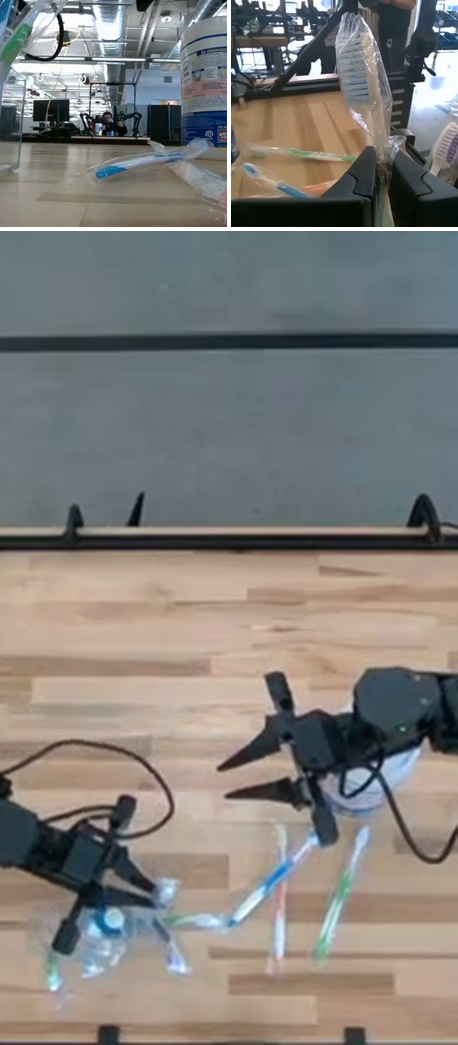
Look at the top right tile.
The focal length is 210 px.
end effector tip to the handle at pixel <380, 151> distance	1.5 cm
